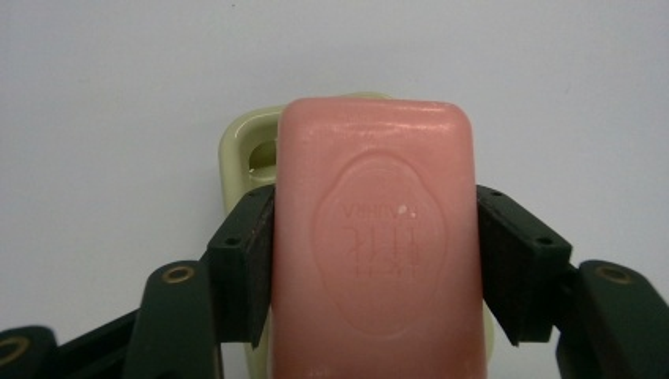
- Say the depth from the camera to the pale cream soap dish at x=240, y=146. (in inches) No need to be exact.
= 6
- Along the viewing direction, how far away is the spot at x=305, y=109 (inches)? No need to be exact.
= 3
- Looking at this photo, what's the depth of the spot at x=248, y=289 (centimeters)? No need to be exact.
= 7
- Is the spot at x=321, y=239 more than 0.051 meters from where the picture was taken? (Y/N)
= Y
